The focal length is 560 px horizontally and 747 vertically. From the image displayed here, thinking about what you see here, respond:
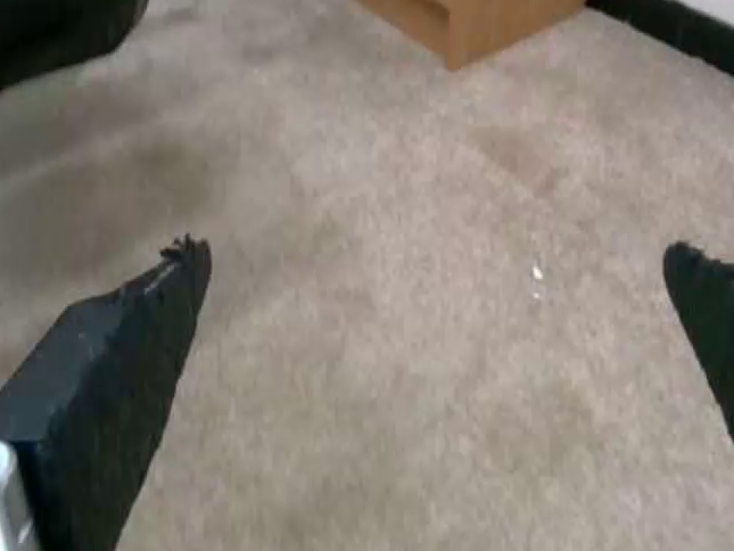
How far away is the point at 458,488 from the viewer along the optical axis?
356 millimetres

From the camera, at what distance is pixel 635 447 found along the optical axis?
0.378 meters

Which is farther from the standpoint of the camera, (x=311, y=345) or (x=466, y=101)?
(x=466, y=101)

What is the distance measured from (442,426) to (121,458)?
0.314 metres

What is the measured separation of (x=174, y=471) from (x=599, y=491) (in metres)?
0.274

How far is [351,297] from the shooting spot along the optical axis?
0.454 meters

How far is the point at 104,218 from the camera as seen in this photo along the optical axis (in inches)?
19.75

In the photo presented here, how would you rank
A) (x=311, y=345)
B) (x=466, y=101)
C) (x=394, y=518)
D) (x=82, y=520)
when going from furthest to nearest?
(x=466, y=101) > (x=311, y=345) > (x=394, y=518) > (x=82, y=520)

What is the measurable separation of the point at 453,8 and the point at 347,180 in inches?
9.57

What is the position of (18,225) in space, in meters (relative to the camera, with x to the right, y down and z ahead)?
(-0.300, -0.032, 0.490)

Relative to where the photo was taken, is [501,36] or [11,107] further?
[501,36]

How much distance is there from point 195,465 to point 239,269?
14.4cm

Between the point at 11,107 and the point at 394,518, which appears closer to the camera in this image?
the point at 394,518

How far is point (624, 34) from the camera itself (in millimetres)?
809

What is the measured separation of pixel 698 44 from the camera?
0.758m

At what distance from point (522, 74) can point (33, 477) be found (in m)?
0.718

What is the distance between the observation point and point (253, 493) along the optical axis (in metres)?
0.350

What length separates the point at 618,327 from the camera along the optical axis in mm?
447

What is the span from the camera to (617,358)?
1.400 feet

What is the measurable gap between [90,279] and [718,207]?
23.51 inches

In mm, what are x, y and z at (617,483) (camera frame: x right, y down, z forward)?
(167, 104, 362)

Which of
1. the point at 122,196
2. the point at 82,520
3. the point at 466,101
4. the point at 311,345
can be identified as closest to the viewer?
the point at 82,520

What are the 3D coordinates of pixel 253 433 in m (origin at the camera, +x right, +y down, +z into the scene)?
(-0.076, 0.079, 0.375)
